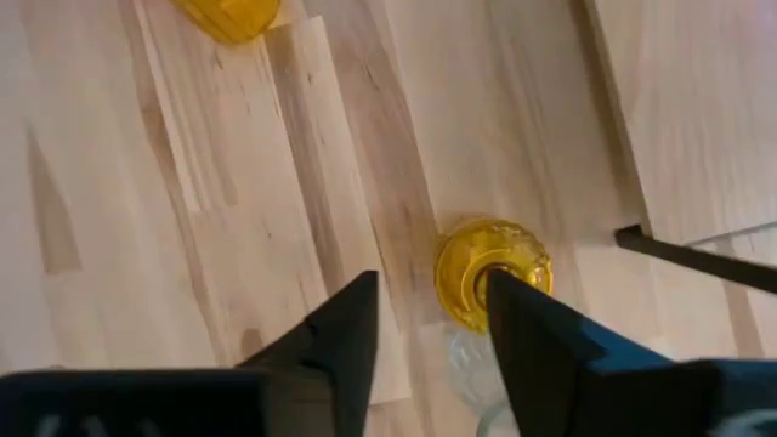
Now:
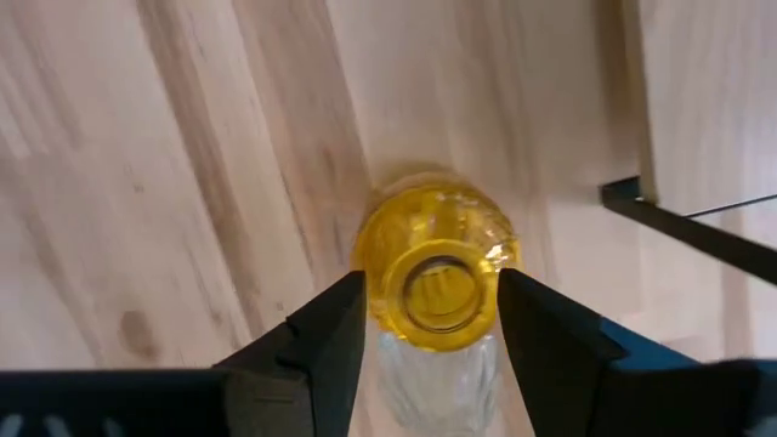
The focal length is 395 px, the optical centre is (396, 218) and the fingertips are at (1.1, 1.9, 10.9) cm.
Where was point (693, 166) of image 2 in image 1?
[677, 208]
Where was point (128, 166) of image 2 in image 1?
[264, 219]
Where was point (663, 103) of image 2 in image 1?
[647, 165]
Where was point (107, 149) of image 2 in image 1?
[251, 206]
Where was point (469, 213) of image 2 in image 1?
[514, 238]
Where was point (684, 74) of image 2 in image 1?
[659, 145]
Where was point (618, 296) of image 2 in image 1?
[639, 318]
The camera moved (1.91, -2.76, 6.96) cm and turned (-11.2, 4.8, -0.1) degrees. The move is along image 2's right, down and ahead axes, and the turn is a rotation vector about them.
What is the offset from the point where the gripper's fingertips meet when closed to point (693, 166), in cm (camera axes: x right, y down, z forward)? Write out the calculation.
Same point in image 1: (677, 208)
Lens distortion: small
Corrected for the turn = (677, 208) rotated by (11.2, -4.8, 0.1) degrees = (636, 132)
Disparity in x = 636 - 693 = -57 px
Pixels from centre = 636 - 396 = 240 px
Depth = (focal length · move right - pixels from centre · move ahead) / disparity = (395 · 1.91 - 240 · 6.96) / (-57) = (754.45 - 1670.4) / (-57) = -915.95 / (-57) = 16.1 cm
Right of the camera ≈ 12.3 cm
Down from the camera ≈ -2.1 cm
From the fingertips = (right, down, depth) - fingertips = (12.3, -2.1, 16.1) - (1.1, 1.9, 10.9) = (11.2, -4.0, 5.2) cm
Between the fingers? no
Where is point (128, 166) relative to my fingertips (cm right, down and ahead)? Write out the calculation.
Same point in image 1: (264, 219)
Lens distortion: small
Corrected for the turn = (264, 219) rotated by (11.2, -4.8, 0.1) degrees = (223, 139)
Disparity in x = 223 - 128 = 95 px
Pixels from centre = 223 - 396 = -173 px
Depth = (focal length · move right - pixels from centre · move ahead) / disparity = (395 · 1.91 - (-173) · 6.96) / 95 = (754.45 - (-1204.08)) / 95 = 1958.53 / 95 = 20.6 cm
Right of the camera ≈ -14.2 cm
Down from the camera ≈ -2.7 cm
From the fingertips = (right, down, depth) - fingertips = (-14.2, -2.7, 20.6) - (1.1, 1.9, 10.9) = (-15.3, -4.6, 9.7) cm
Between the fingers? no
